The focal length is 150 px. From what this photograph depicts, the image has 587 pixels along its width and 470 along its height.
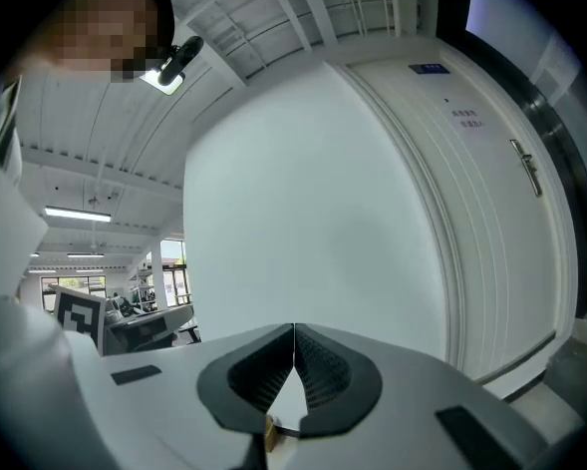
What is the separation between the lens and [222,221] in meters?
0.904

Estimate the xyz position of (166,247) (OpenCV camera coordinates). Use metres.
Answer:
(-3.934, 0.360, 3.896)

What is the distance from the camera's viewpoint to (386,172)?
0.555 m

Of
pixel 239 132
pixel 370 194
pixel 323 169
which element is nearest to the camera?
pixel 370 194

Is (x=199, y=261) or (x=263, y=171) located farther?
(x=199, y=261)

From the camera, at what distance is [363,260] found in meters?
0.557

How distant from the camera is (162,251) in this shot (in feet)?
12.413

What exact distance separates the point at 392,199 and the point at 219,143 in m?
1.256

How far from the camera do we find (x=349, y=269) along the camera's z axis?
1.885ft

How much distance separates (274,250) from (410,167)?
0.715 metres

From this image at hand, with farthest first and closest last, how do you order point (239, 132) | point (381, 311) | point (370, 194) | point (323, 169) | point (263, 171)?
point (239, 132) → point (263, 171) → point (323, 169) → point (370, 194) → point (381, 311)

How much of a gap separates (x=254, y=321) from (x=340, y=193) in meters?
0.778

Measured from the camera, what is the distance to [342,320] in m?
0.555

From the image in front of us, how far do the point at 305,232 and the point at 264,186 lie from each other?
352 millimetres

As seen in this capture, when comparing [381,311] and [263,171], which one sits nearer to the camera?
[381,311]

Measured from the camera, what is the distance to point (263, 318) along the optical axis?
70.9 cm

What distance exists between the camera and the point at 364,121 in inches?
24.11

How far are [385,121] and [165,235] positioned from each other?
4430 mm

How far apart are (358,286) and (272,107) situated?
1209 mm

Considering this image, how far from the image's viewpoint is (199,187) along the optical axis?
42.28 inches

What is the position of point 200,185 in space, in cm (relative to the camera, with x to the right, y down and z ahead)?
(-73.5, -40.1, 107.0)

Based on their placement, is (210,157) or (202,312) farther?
(210,157)

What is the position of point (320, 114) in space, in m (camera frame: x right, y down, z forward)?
(0.146, -0.680, 0.718)
